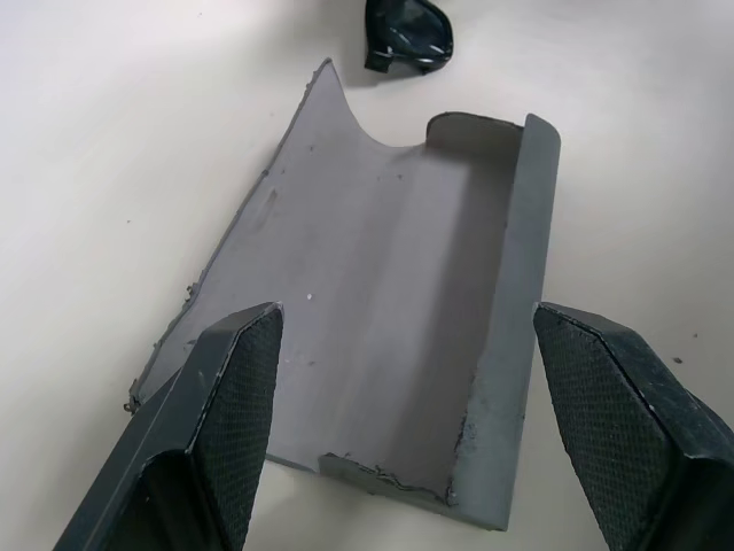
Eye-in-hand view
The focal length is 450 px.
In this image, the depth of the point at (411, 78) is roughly 24.2 cm.
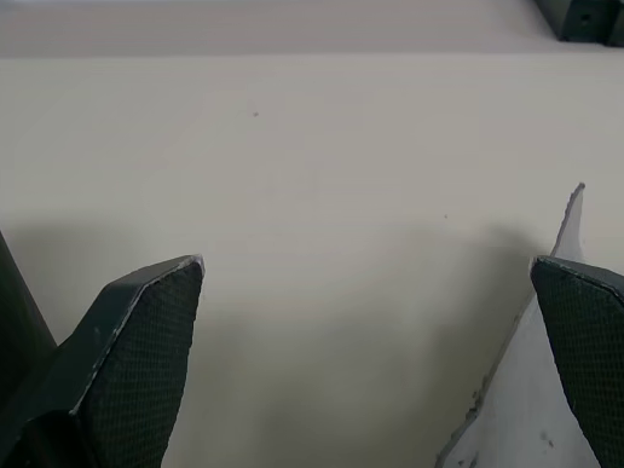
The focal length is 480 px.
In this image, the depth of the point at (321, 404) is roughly 16.2 cm.
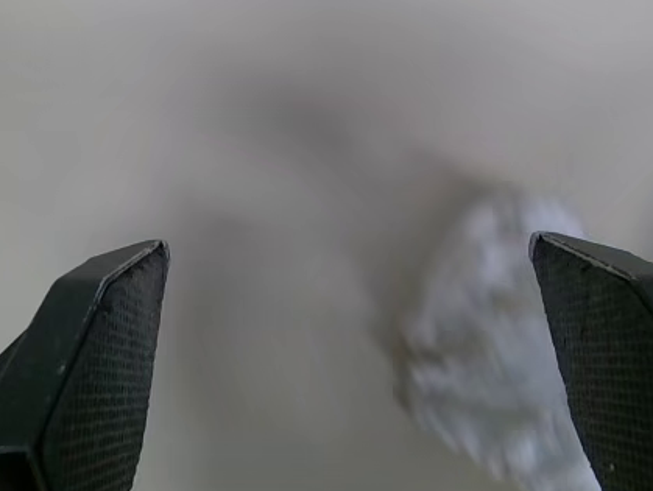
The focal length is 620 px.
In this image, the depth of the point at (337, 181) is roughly 14.5 cm.
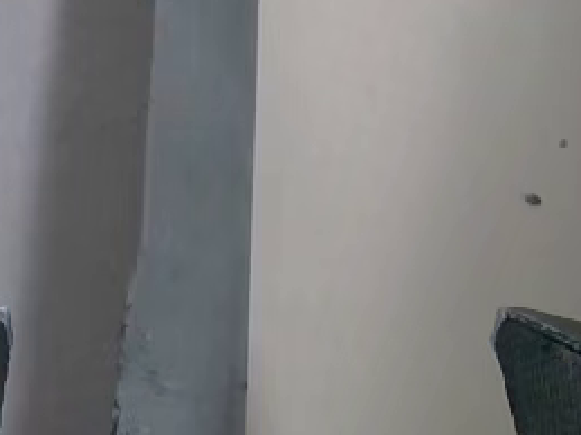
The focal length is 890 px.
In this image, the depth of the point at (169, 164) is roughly 12.4 cm.
